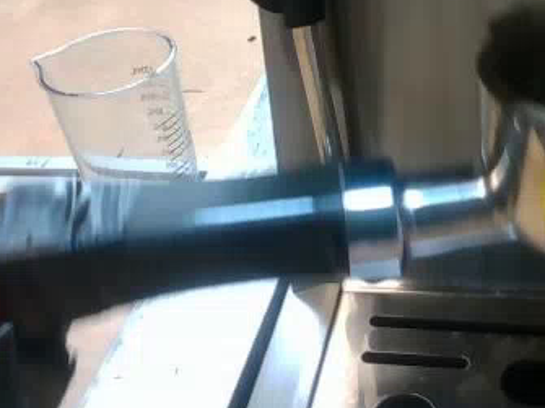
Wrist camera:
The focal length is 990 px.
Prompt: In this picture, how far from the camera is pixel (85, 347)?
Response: 42.3 cm

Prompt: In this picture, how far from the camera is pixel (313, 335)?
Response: 33.4 cm

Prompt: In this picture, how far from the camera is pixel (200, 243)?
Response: 20.9 cm

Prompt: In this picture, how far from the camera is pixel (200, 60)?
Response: 61.2 cm

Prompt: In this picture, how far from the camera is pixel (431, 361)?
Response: 31.5 cm

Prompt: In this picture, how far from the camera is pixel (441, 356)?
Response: 31.4 cm

